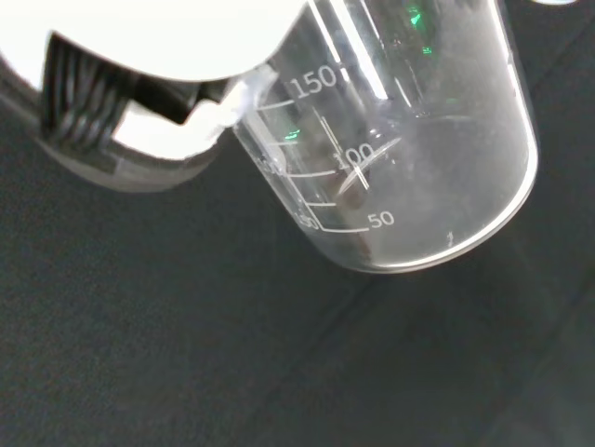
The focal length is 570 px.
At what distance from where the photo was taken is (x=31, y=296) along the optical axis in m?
0.250

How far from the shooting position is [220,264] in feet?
0.969

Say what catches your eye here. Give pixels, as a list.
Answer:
- held beaker [400, 158]

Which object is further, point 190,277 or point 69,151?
point 190,277

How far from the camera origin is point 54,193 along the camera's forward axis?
0.804 ft

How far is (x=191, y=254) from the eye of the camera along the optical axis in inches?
11.18

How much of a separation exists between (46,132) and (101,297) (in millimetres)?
151

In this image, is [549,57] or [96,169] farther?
[549,57]

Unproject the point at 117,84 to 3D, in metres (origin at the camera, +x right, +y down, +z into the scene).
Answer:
(-0.043, -0.033, 0.135)

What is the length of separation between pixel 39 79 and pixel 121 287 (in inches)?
6.21

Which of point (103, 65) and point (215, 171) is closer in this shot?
point (103, 65)

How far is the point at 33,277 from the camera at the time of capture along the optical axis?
0.813 ft

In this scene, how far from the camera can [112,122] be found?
0.449ft

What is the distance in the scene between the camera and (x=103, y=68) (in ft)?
0.435

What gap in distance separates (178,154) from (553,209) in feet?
1.235

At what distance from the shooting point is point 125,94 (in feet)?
0.450

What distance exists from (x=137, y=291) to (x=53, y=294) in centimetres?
3.7

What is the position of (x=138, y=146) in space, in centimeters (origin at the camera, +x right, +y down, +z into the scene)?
(-4.0, -1.9, 14.1)
